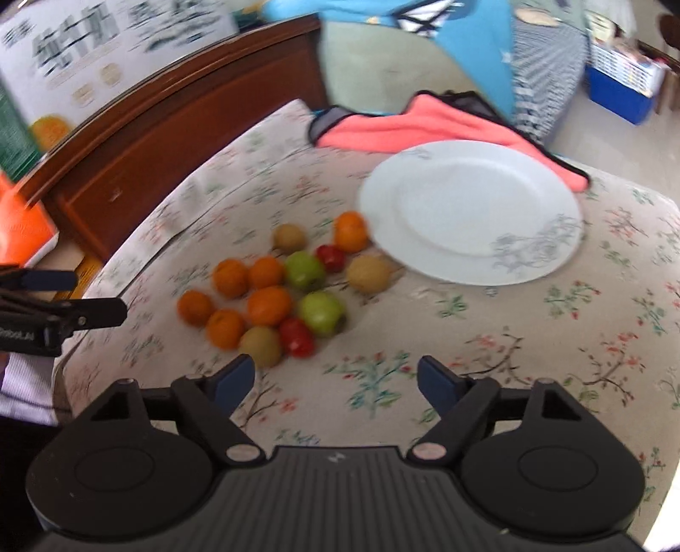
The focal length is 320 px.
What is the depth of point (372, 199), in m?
0.278
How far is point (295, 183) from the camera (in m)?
0.347
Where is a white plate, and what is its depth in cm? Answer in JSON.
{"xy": [467, 212], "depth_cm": 25.6}
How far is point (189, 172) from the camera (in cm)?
37.0
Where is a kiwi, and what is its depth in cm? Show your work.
Location: (261, 346)
Edge pixels: (246, 331), (279, 361)
Size in the image = sqrt((279 - 246)^2 + (361 - 331)^2) = 45 px
Physical size ≈ 3.0 cm
Distance from the camera = focal length * physical size / size in the image = 320 * 3.0 / 45 = 21.3 cm
